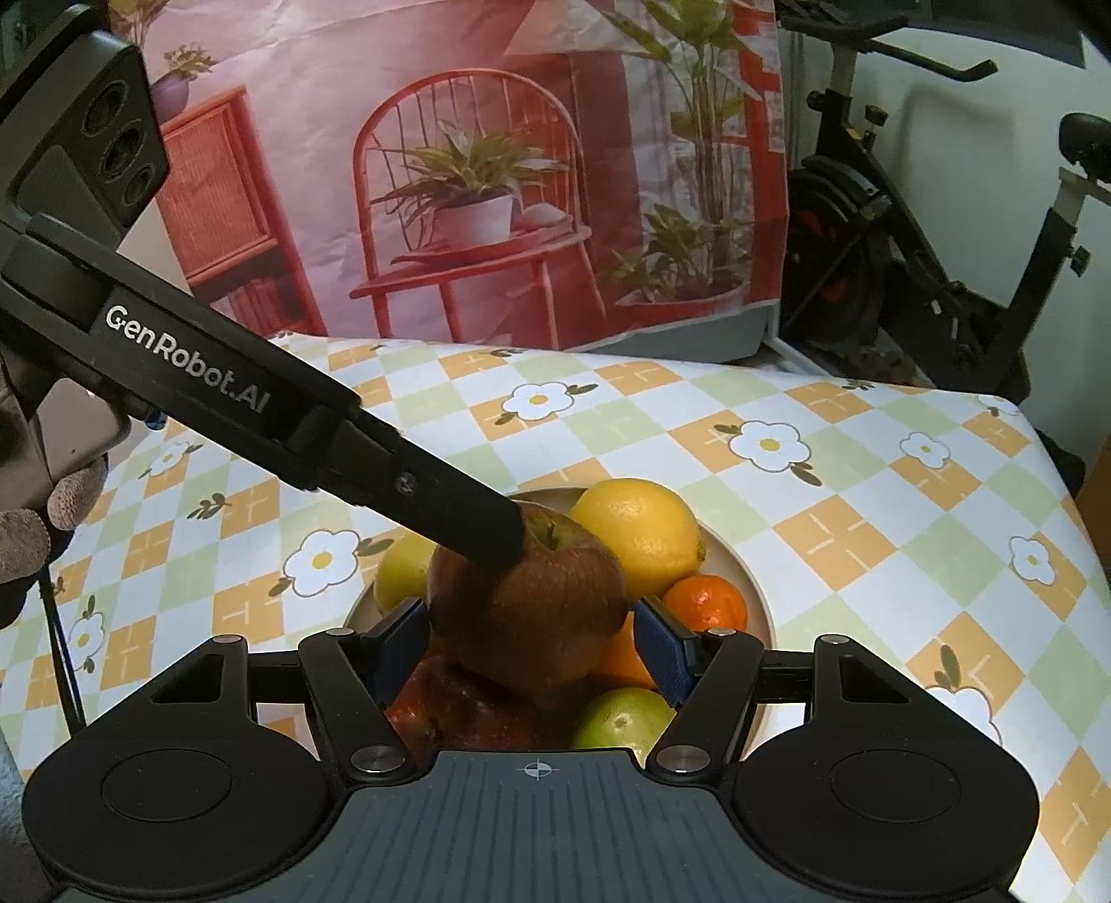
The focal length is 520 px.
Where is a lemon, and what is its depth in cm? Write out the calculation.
Pixel: (646, 525)
Edge pixels: (606, 480), (679, 579)
Size in the image = √((679 - 606)² + (579 - 480)²) = 123 px
True size ≈ 5.6 cm
Distance = focal length × true size / size in the image = 520 × 5.6 / 123 = 23.7 cm
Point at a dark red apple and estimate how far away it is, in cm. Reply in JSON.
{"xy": [534, 628], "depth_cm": 12.9}
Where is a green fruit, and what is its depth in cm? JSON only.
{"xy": [630, 716], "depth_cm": 15.4}
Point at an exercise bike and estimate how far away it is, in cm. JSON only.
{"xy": [862, 271], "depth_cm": 91.5}
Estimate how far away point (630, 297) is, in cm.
101.3
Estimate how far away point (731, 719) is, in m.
0.064
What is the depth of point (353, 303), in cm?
84.3
